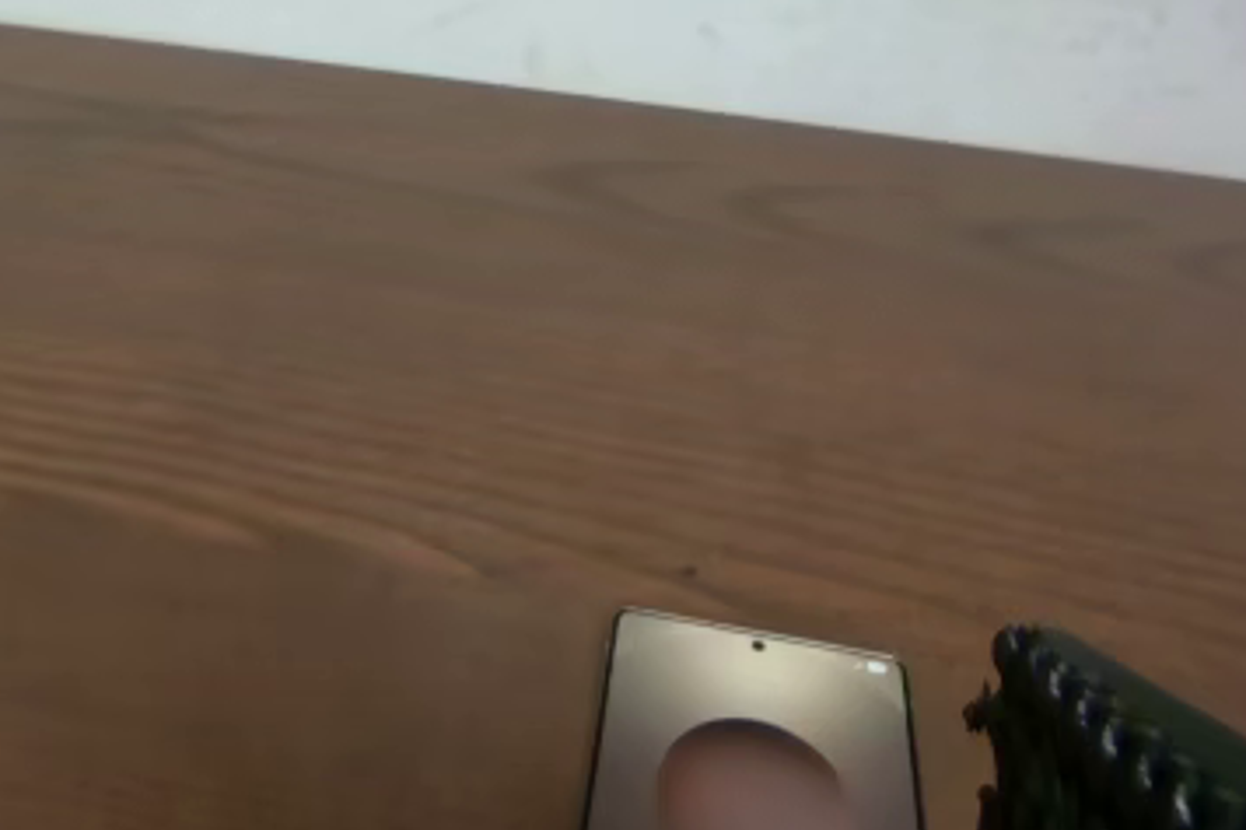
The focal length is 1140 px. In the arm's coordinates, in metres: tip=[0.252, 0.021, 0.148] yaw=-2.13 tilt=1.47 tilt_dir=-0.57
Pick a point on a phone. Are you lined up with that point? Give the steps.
Phone: at (754, 789)
Going straight down, the gripper lands: below the image
Offset right in the image: about 0.074 m
Offset up in the image: about 0.103 m
Image right, in the arm's axes = (cos(yaw), sin(yaw)) = (cos(-2.13), sin(-2.13)) = (-0.531, -0.848)
Image up, in the arm's axes = (-sin(yaw), cos(yaw)) = (0.848, -0.531)
Move = offset right * image right + offset up * image up = 0.074 * (-0.531, -0.848) + 0.103 * (0.848, -0.531) = (0.048, -0.117) m
New position = tip + move = (0.252, 0.021) + (0.048, -0.117) = (0.300, -0.096) m
Distance to move = sqrt(0.048^2 + (-0.117)^2) = 0.126 m
Lined up (within 0.02 m)? 0.126 >= 0.02, so no
